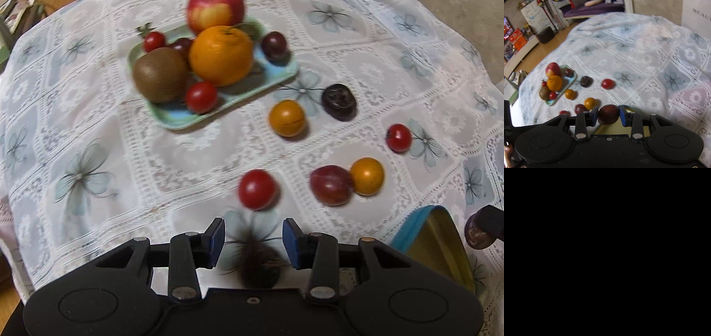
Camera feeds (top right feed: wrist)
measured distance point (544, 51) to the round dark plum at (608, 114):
210.2 cm
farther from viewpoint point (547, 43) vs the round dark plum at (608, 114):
point (547, 43)
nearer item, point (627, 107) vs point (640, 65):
point (627, 107)
